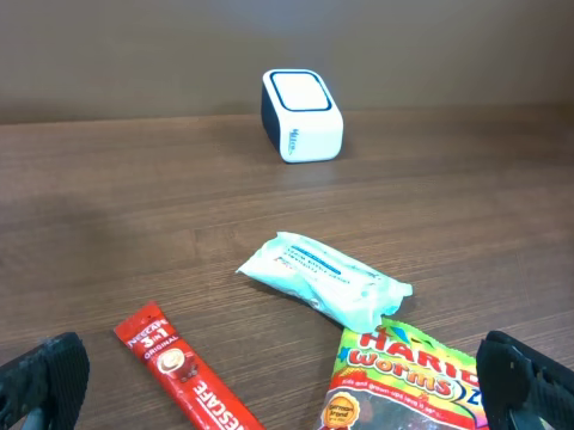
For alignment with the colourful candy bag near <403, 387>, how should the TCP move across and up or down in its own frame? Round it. Right by 7 centimeters and down by 13 centimeters.
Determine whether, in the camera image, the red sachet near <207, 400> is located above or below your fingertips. Below.
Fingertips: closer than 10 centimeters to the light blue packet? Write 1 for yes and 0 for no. 0
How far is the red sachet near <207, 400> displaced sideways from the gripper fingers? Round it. Left by 5 centimeters.
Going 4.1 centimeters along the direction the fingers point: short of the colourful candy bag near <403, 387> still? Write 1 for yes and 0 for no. 1
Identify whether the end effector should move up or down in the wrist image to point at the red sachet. Down.
